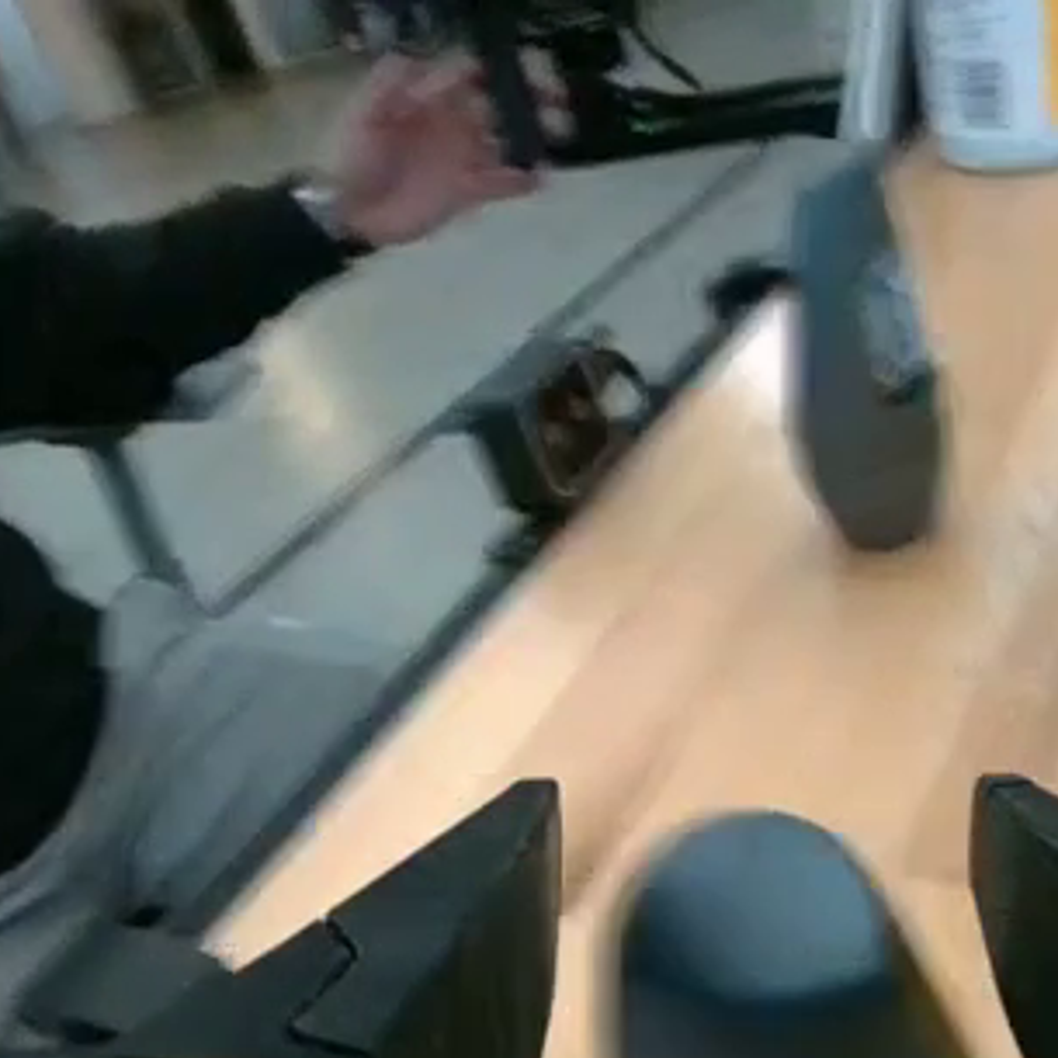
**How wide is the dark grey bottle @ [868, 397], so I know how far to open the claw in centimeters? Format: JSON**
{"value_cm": 3.4}

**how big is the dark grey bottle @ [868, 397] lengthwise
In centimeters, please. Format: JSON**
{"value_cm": 10.3}

